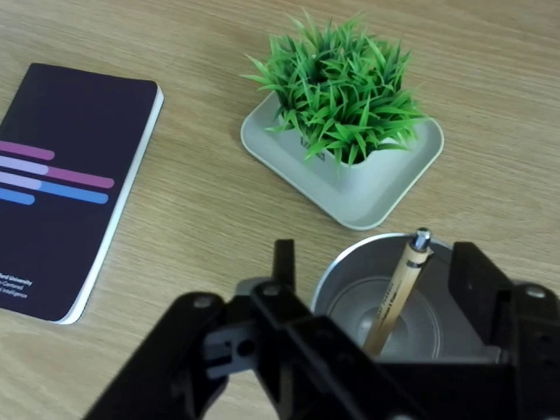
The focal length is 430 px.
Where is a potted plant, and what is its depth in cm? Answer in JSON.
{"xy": [346, 118], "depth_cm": 27.3}
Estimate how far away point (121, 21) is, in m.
0.392
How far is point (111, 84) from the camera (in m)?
0.364
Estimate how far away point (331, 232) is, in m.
0.320
